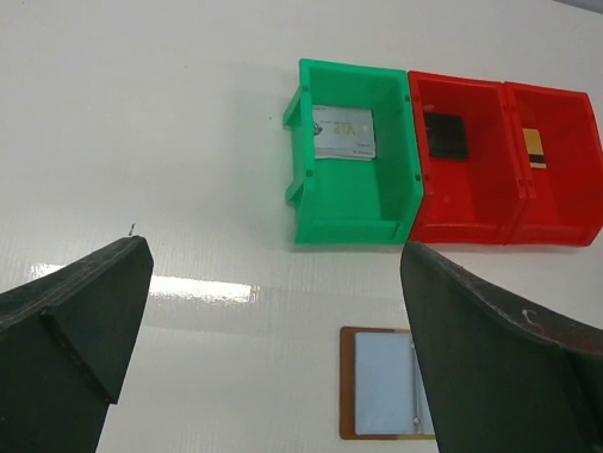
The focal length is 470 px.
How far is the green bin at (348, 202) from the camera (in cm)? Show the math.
True size: about 18.3 cm
Edges: (353, 66), (353, 243)
Apparent size = 243 - 66 = 177 px
Distance from the camera = focal length * true size / apparent size = 470 * 18.3 / 177 = 48.6 cm
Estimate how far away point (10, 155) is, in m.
0.447
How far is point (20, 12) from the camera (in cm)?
49.7
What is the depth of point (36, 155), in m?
0.453
